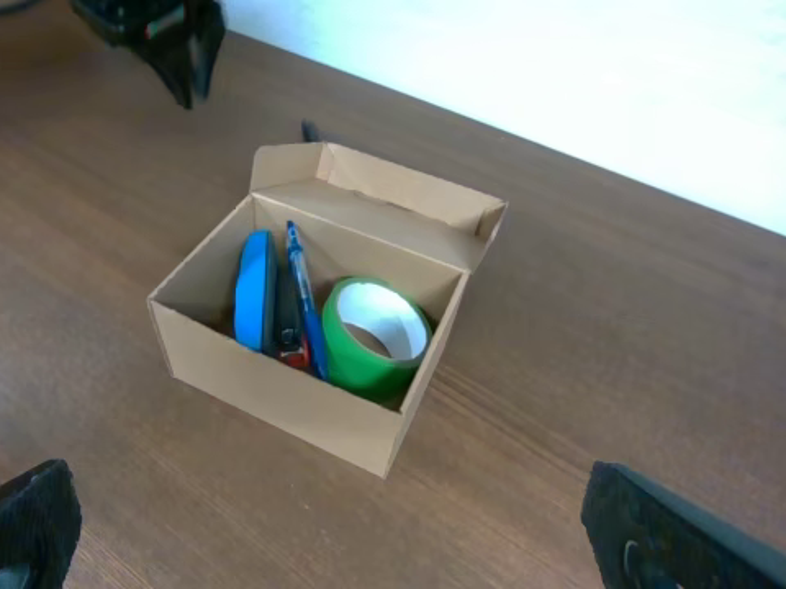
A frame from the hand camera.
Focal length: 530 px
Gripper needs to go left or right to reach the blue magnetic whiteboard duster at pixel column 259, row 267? left
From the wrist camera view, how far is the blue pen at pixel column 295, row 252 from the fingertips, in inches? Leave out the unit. 13.4
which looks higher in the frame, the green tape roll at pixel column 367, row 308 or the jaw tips The green tape roll at pixel column 367, row 308.
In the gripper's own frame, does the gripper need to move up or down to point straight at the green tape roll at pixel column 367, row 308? down
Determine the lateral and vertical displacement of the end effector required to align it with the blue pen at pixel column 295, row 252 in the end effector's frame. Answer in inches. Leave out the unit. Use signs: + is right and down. [-1.4, 3.0]
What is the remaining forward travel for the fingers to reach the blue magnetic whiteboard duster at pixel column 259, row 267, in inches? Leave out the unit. 12.6
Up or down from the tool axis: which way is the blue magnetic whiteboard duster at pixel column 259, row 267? down
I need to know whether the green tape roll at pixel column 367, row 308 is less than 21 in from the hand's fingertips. Yes.
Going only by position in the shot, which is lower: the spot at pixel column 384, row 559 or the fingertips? The spot at pixel column 384, row 559.
